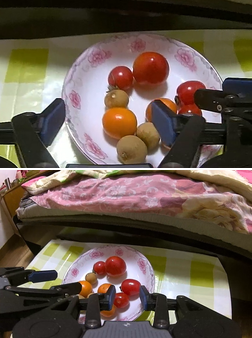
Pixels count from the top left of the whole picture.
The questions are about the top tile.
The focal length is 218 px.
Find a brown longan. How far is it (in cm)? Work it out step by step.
Location: (117, 99)
Edges: (104, 99), (128, 98)
Size in pixels = √((128 - 104)² + (99 - 98)²) = 24 px
Real size ≈ 2.6 cm
Distance = focal length × real size / size in pixels = 218 × 2.6 / 24 = 23.6 cm
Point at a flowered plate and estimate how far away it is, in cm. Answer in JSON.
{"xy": [78, 72], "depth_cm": 23.9}
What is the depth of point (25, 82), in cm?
25.7
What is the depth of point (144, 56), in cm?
23.9
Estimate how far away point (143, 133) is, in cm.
19.5
